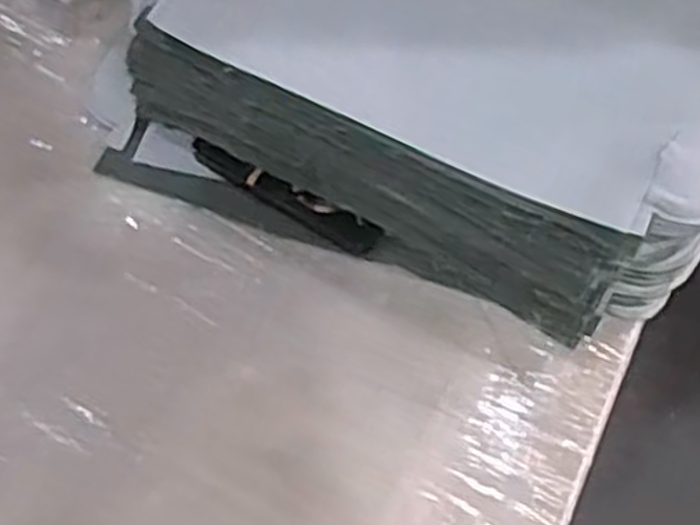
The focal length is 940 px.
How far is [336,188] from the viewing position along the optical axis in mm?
670

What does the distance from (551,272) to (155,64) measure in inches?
12.96

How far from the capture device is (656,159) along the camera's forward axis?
59.0 centimetres

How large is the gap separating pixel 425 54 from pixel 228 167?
0.572 feet

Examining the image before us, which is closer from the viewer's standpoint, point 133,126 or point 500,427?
point 500,427

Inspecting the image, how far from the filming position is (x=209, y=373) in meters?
0.642

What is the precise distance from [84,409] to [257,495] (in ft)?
0.434

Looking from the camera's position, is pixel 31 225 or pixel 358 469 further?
pixel 31 225

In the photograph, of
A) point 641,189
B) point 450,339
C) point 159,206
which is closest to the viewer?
point 641,189

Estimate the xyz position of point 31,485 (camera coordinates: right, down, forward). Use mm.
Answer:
(-199, 140, 610)

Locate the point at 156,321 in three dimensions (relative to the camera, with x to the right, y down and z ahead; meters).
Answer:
(-0.135, 0.041, 0.672)

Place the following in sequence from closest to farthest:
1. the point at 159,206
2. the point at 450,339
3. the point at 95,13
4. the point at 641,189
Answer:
the point at 641,189 → the point at 450,339 → the point at 159,206 → the point at 95,13

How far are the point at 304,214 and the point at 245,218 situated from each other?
0.047 metres

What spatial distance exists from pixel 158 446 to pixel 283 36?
293 mm

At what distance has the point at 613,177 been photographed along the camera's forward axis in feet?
1.939

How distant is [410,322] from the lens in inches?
25.89

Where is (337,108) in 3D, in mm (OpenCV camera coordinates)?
(-8, -104, 634)

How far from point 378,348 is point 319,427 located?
0.069 meters

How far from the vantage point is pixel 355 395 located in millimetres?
633

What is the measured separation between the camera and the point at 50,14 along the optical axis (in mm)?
806

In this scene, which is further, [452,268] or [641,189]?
[452,268]

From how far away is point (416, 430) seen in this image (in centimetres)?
61.5

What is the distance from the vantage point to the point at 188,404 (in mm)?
632
